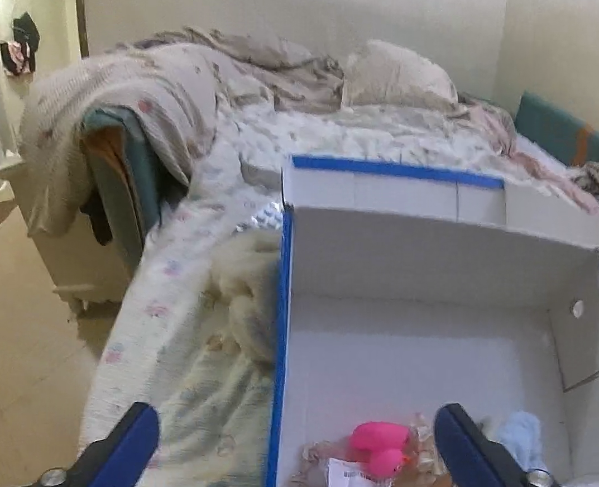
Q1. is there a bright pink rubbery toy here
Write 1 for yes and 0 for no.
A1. 1

